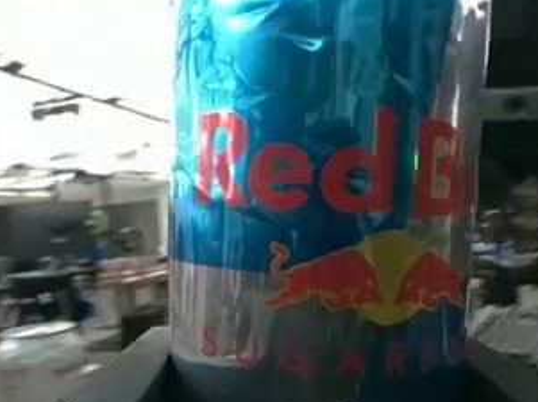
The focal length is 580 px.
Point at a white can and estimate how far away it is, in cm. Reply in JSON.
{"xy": [42, 354], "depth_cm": 42.6}
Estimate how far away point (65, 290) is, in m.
4.431
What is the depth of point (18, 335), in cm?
43.5
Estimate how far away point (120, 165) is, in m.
5.190
